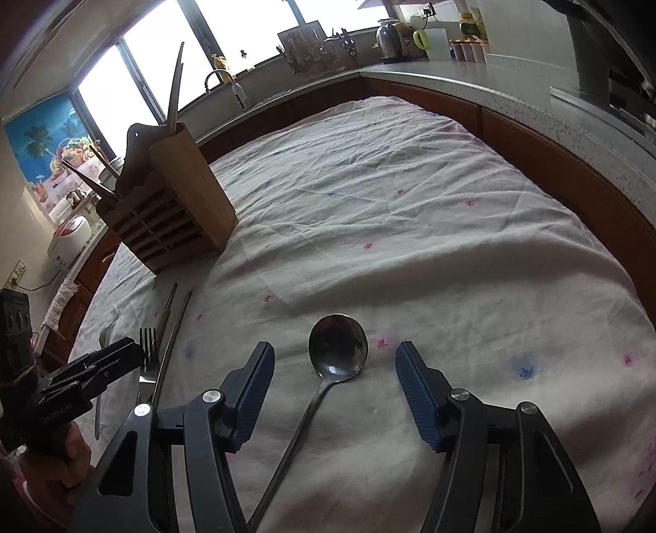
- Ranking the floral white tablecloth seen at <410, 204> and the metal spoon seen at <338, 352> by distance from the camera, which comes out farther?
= floral white tablecloth
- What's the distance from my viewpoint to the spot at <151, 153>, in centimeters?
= 16.1
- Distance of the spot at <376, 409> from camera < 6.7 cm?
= No.
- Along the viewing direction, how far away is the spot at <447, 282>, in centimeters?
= 13.6
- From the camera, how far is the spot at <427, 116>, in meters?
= 0.311
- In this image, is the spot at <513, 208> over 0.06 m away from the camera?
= Yes.
